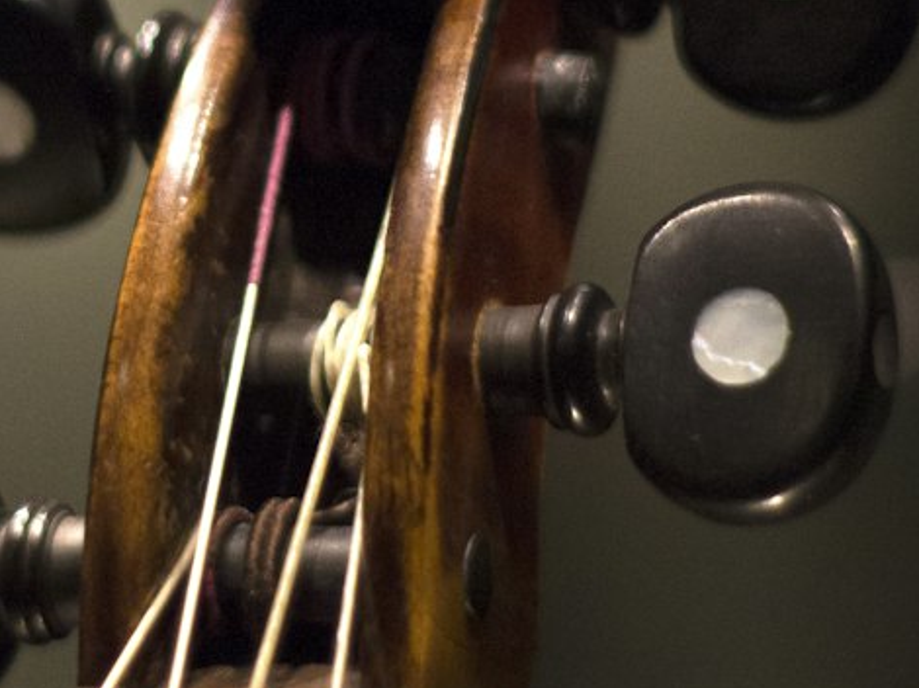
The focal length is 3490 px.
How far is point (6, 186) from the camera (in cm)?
27.5
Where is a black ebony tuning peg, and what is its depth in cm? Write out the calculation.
Location: (720, 354)
Edge pixels: (481, 376), (892, 337)
Size in the image = √((892 − 481)² + (376 − 337)²) = 413 px
Actual size ≈ 2.7 cm
Depth = focal length × actual size ÷ size in the image = 3490 × 2.7 ÷ 413 = 22.8 cm
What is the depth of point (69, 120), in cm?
27.1
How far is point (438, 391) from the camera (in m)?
0.235
